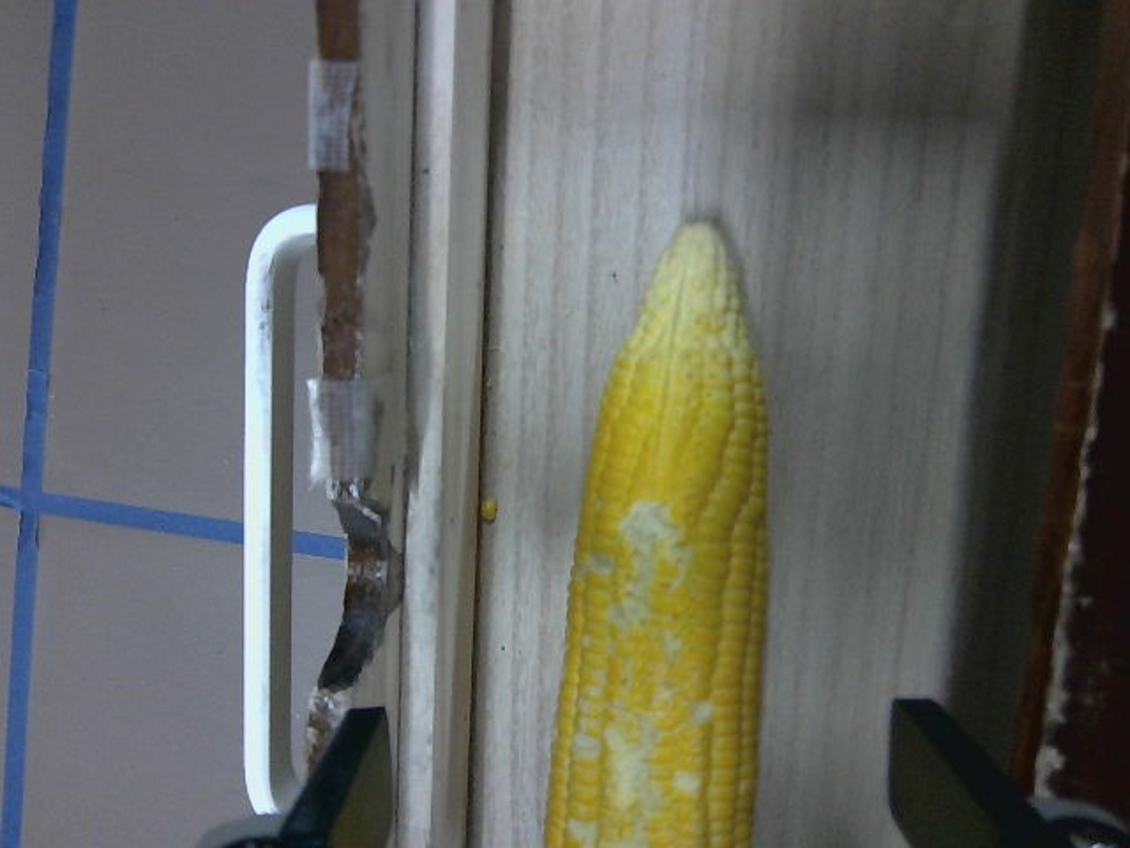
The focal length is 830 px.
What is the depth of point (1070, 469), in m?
0.162
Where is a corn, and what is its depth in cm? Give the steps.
Location: (682, 585)
Edges: (577, 531), (767, 547)
Size in the image = sqrt((767 - 577)**2 + (547 - 531)**2) = 191 px
True size ~ 4.5 cm
Depth = focal length * true size / size in the image = 830 * 4.5 / 191 = 19.6 cm
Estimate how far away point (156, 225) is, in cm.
36.1
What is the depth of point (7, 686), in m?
0.394
